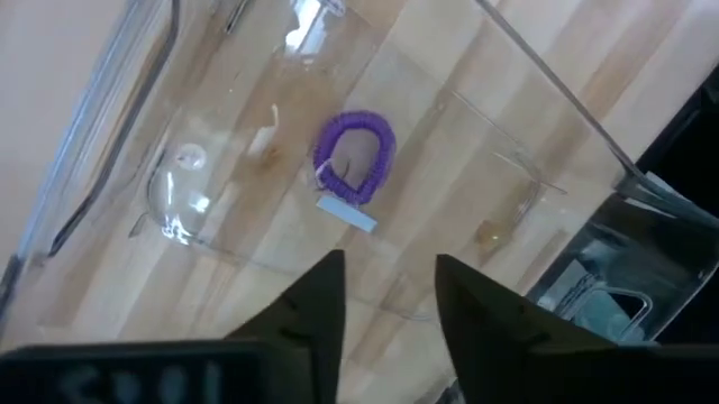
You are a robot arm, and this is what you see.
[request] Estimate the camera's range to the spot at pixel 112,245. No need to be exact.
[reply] 186 mm.
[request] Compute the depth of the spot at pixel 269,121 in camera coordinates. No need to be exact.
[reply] 183 mm.
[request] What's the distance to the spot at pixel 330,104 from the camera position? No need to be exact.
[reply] 189 mm.
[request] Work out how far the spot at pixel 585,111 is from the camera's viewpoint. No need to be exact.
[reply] 247 mm.
